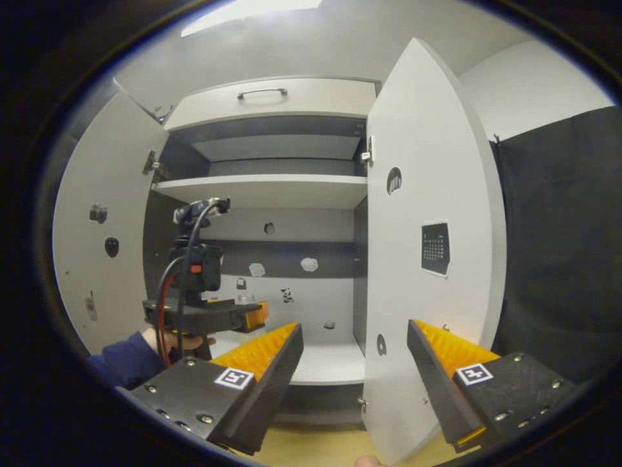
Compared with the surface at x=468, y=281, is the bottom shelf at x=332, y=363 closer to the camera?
No
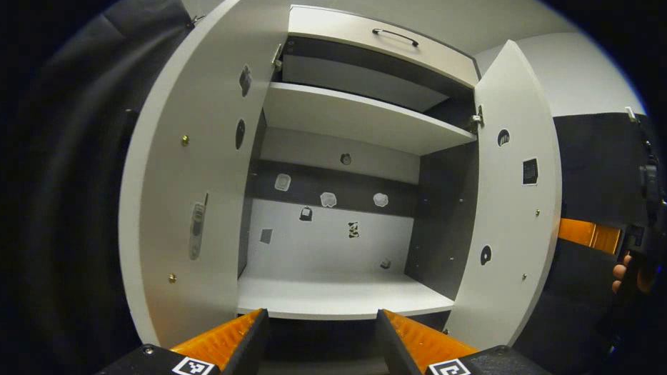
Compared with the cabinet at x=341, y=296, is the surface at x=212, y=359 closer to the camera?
Yes
